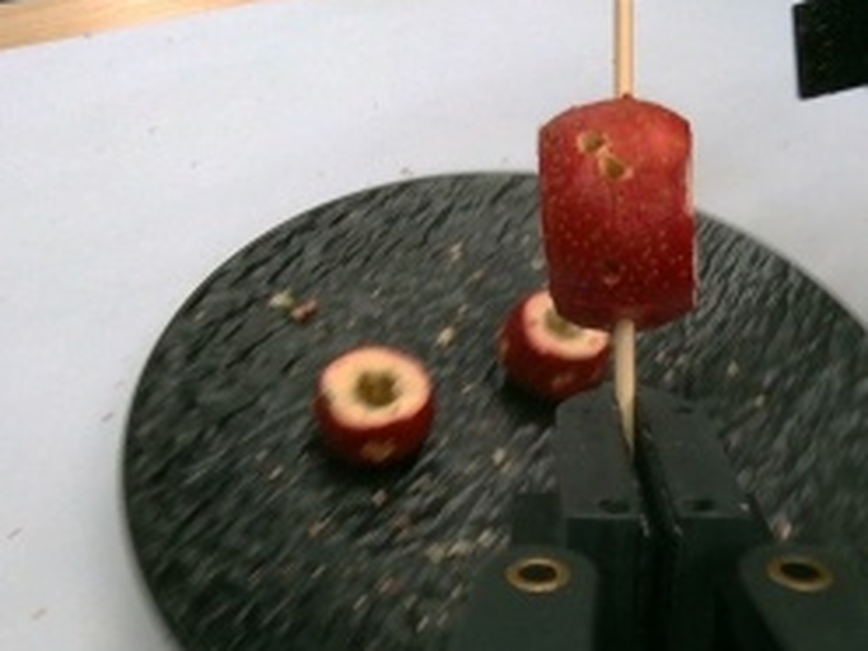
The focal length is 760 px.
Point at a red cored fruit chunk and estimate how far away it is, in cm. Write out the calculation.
Position in the image: (614, 141)
Edge pixels: (617, 99), (617, 320)
Size in pixels = 320 - 99 = 221 px
Real size: about 2.3 cm
Depth = focal length * real size / size in pixels = 760 * 2.3 / 221 = 7.9 cm
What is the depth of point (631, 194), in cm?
7.9
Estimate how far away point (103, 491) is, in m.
0.190
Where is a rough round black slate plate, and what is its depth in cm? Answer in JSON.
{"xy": [313, 558], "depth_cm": 17.1}
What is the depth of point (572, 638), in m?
0.063
